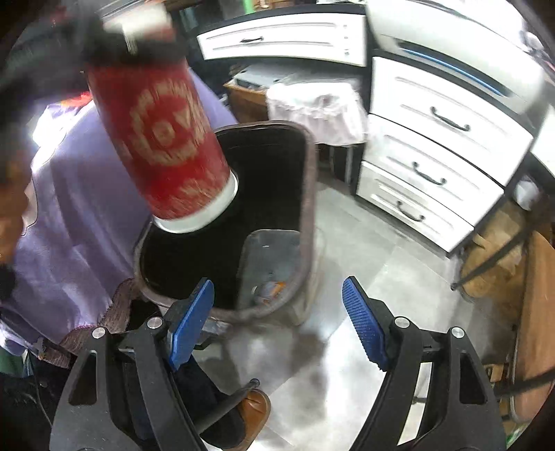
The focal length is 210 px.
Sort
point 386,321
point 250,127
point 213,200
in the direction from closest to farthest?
point 386,321
point 213,200
point 250,127

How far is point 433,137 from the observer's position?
39.3cm

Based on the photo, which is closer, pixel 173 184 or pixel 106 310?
pixel 173 184

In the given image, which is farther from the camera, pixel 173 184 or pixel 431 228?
pixel 431 228

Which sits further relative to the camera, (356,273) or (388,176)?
(356,273)

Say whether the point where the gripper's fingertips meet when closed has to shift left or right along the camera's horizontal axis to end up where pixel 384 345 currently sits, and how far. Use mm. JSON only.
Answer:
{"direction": "right", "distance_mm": 38}

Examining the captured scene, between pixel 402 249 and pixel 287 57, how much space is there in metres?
0.777

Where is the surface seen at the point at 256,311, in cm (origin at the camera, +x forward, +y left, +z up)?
(16.8, 1.8, -7.3)

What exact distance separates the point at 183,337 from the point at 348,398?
0.687 metres

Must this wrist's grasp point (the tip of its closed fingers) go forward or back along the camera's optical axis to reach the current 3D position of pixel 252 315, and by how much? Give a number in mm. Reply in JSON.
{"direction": "forward", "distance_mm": 38}

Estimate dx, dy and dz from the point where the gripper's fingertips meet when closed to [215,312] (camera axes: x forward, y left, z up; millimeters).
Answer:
(42, 56, -41)

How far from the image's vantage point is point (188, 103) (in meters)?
0.106

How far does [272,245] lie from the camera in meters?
0.530

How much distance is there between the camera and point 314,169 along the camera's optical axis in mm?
249

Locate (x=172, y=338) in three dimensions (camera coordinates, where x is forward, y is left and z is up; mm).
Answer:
(64, 39, -42)

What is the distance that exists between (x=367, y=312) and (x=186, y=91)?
5.98 inches

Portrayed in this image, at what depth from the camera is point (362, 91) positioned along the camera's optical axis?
462 millimetres

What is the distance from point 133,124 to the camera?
0.089 metres

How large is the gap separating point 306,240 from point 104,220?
8.92 inches

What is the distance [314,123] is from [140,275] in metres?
0.620

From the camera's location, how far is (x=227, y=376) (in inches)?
22.32

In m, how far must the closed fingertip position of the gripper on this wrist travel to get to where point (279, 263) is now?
0.377

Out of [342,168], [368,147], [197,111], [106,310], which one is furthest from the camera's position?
[342,168]

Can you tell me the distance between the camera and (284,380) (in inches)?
21.25

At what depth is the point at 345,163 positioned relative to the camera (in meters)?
0.818

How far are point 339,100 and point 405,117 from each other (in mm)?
187

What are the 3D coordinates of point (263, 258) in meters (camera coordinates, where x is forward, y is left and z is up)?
(0.514, 0.035, -0.084)
